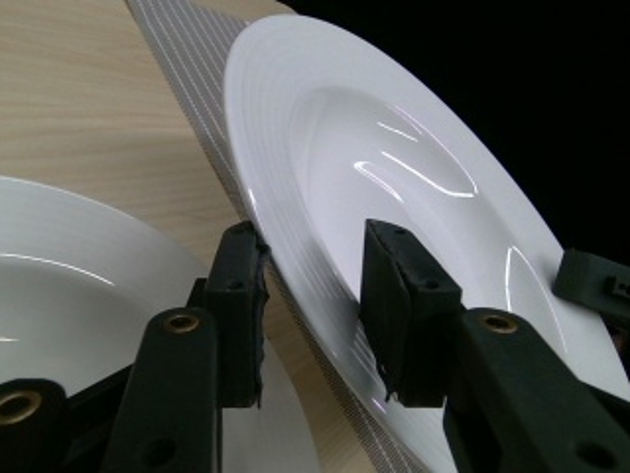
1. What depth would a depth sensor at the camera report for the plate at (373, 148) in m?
0.214
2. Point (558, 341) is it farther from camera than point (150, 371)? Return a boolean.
true
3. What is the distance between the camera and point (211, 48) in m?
0.372
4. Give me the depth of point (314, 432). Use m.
0.223
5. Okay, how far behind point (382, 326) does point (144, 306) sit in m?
0.064
